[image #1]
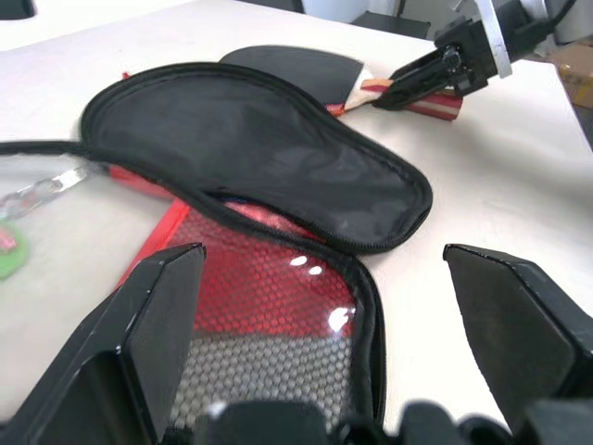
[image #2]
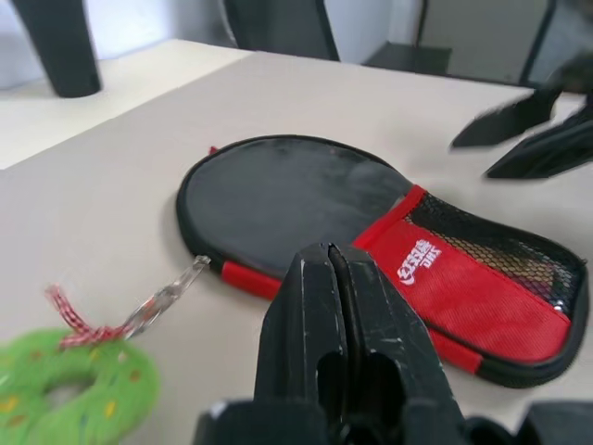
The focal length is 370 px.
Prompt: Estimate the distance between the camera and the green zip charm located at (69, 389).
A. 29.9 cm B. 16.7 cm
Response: B

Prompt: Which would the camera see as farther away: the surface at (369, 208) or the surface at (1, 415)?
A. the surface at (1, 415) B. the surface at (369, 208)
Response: B

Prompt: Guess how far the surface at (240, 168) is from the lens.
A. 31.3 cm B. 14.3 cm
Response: A

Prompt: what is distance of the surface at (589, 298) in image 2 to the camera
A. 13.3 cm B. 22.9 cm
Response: B

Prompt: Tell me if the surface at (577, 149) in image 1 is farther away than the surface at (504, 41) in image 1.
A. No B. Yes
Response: B

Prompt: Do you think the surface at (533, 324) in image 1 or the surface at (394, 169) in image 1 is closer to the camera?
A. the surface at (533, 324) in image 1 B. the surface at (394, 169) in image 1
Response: A

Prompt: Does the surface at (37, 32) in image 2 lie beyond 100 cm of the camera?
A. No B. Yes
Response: A

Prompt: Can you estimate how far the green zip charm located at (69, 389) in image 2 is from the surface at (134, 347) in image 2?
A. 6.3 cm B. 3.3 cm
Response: B

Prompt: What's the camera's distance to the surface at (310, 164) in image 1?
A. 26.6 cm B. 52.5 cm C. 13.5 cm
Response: A

